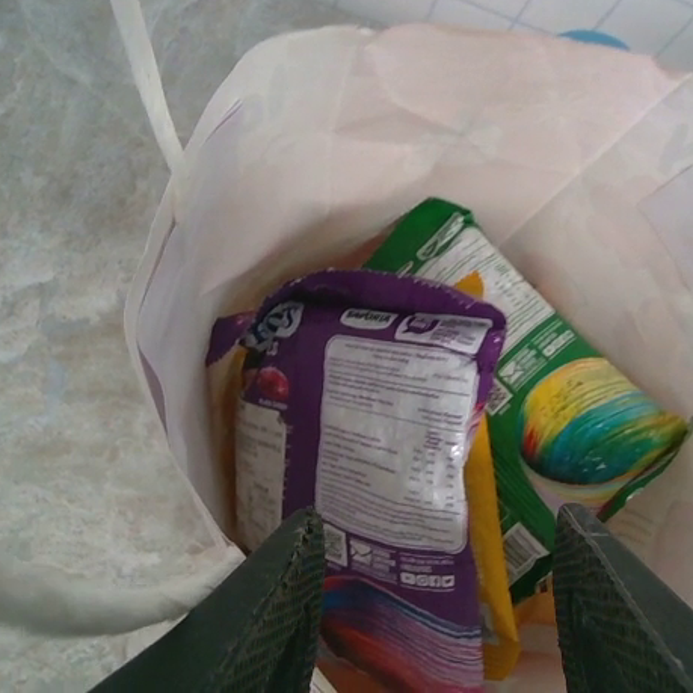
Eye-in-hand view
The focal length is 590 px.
<question>Would a student be correct in claiming the camera is closer to the white handle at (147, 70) than to the green packet at (575, 435)?</question>
<answer>no</answer>
<question>Would the green packet at (575, 435) get closer to the centre if the camera's view shifted right?</question>
<answer>yes</answer>
<question>Splitting the image with a vertical line between the purple packet at (367, 367) and the white handle, is the purple packet at (367, 367) in the left or right part?</question>
<answer>right</answer>
<question>Viewed upside down, would the yellow packet at (502, 646) look lower in the photo than the white handle?</question>
<answer>no</answer>
<question>From the camera's perspective, if the gripper moves sideways to knock the white handle aside, is the gripper side farthest from the white handle its right or left?</question>
<answer>right</answer>
<question>If I tell you to grab whichever is farther left in the image, which do you take, the purple packet at (367, 367) or the green packet at (575, 435)?</question>
<answer>the purple packet</answer>
